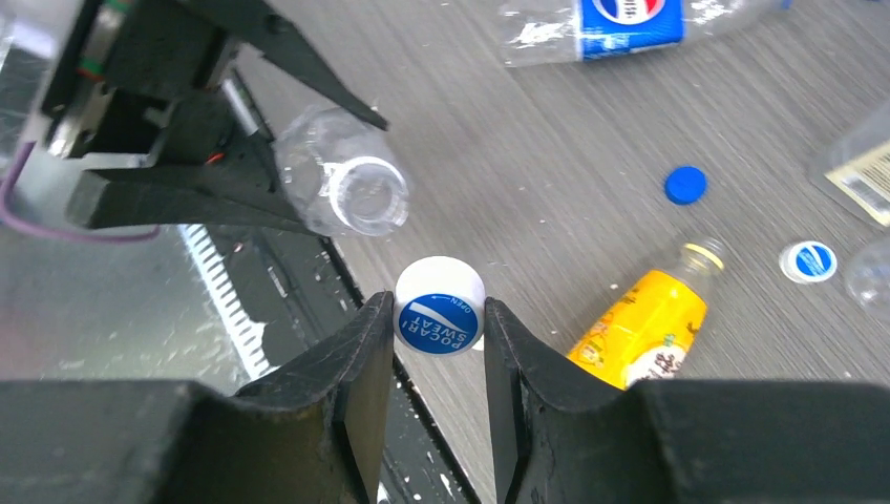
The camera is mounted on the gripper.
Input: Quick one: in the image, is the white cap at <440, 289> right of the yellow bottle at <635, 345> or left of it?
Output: left
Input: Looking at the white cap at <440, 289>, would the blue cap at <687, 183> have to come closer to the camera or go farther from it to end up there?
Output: closer
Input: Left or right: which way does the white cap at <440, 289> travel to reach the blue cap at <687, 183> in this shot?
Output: right
